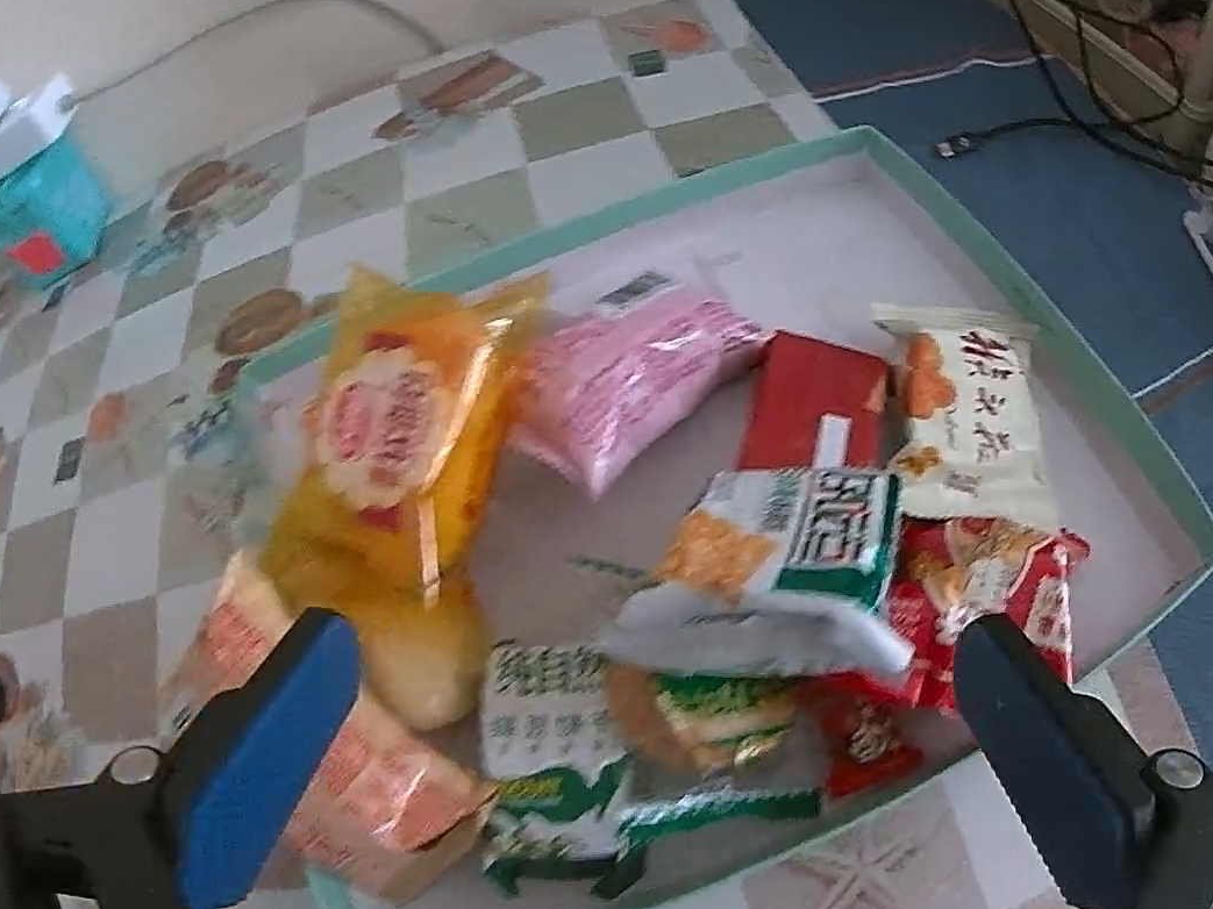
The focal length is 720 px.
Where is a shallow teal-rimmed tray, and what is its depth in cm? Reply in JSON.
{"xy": [1046, 307], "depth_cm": 22.6}
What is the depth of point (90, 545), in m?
0.251
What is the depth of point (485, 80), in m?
0.392
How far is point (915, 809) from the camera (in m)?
0.172
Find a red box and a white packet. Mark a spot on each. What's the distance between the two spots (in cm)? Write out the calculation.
Red box: at (813, 400), depth ~ 21.6 cm
White packet: at (970, 412), depth ~ 20.9 cm
Offset across the image ~ 5.1 cm
Depth offset = 21.6 - 20.9 = 0.7 cm
Straight-line distance = sqrt(offset across the image**2 + depth offset**2) = sqrt(5.1**2 + 0.7**2) = 5.1 cm
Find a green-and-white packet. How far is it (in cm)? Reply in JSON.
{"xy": [790, 551], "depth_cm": 15.3}
